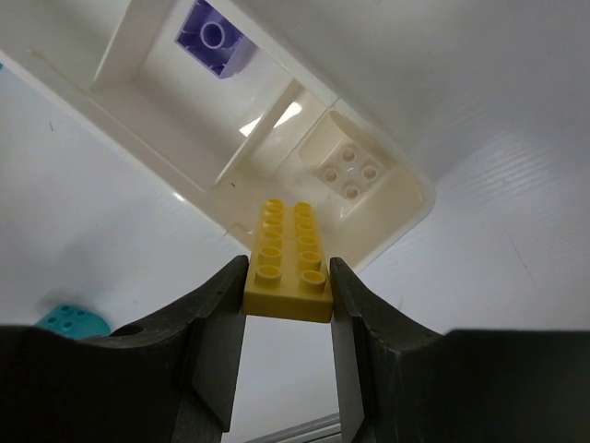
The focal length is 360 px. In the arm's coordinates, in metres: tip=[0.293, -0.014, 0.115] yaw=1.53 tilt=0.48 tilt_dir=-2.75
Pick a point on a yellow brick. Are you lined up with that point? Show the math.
Yellow brick: pixel (288, 281)
Where the gripper would land: (288, 265)
Offset right in the picture: about 0.005 m
Offset up in the picture: about 0.005 m (as if seen from straight overhead; perspective puts the point's pixel below the landing spot)
Picture right, in the arm's axes = (cos(yaw), sin(yaw)) = (cos(1.53), sin(1.53)) = (0.041, 0.999)
Picture up, in the arm's axes = (-sin(yaw), cos(yaw)) = (-0.999, 0.041)
Move = offset right * picture right + offset up * picture up = 0.005 * (0.041, 0.999) + 0.005 * (-0.999, 0.041) = (-0.005, 0.005) m
Target = tip + move = (0.293, -0.014) + (-0.005, 0.005) = (0.288, -0.009) m
Length of the move = sqrt((-0.005)^2 + 0.005^2) = 0.007 m
Lined up (within 0.02 m)? 0.007 < 0.02, so yes
